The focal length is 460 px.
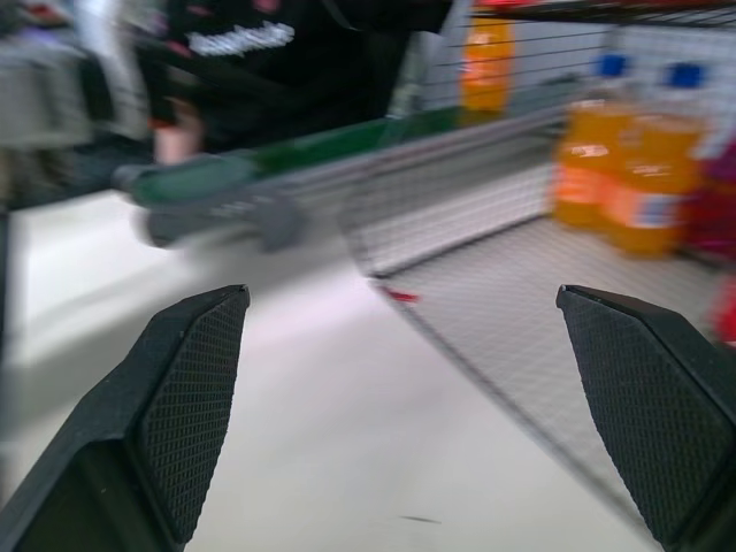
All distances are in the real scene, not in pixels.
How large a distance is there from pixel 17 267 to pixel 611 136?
1.873 feet

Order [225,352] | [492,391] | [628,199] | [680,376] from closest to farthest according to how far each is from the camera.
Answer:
1. [680,376]
2. [225,352]
3. [492,391]
4. [628,199]

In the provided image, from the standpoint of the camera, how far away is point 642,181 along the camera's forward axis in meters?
0.380

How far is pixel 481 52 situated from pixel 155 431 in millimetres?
671

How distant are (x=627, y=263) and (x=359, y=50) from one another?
648 mm

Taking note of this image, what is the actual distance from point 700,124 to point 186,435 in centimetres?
43.2

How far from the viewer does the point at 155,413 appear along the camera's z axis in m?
0.060

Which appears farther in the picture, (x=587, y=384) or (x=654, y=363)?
(x=587, y=384)

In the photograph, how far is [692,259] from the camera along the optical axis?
0.407 m

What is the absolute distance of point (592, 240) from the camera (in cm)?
44.0

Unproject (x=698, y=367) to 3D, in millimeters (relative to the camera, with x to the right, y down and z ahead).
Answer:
(47, 13, 63)

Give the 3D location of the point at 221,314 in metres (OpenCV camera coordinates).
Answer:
(-0.026, 0.008, 0.085)

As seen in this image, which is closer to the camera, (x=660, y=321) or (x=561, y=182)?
(x=660, y=321)

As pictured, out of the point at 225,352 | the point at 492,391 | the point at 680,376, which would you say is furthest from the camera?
the point at 492,391

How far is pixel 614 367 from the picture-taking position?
0.080 metres

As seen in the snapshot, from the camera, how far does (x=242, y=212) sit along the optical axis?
0.405 meters

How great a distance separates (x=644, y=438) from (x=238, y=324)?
0.076m

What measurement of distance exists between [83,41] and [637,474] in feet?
1.197

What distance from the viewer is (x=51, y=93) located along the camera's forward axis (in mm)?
278

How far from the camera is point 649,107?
1.227 ft

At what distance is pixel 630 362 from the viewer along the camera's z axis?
0.245ft

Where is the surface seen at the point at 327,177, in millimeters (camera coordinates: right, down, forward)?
(-34, -93, 442)

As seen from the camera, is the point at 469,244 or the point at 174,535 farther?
the point at 469,244
